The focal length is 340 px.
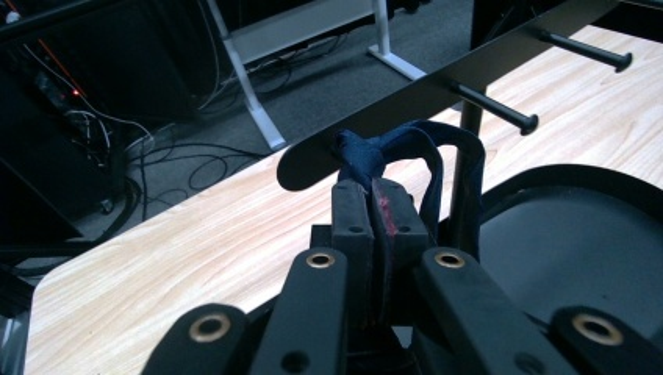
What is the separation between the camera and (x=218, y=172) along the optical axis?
1.421 metres

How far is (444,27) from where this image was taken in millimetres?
1926

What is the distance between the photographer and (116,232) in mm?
1292

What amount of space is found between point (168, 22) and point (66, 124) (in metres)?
0.606

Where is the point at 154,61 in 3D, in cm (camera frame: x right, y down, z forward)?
(-69.2, -49.2, 131.2)

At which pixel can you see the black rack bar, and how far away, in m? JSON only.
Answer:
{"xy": [437, 89], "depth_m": 0.150}

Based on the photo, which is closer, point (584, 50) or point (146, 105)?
point (584, 50)

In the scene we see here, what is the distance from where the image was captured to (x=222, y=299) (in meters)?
0.315

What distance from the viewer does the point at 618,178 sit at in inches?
11.30

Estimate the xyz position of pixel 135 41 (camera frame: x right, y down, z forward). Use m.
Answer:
(-0.745, -0.556, 1.276)

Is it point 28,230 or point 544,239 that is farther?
point 28,230

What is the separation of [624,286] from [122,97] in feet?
6.023

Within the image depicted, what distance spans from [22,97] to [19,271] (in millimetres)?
582

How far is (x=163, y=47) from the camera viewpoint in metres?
1.253

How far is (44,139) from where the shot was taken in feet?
3.683

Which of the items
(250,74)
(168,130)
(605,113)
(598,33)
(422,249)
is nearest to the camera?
(422,249)

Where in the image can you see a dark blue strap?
(407,144)

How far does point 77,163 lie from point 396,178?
4.274 ft

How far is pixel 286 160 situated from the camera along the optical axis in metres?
0.126
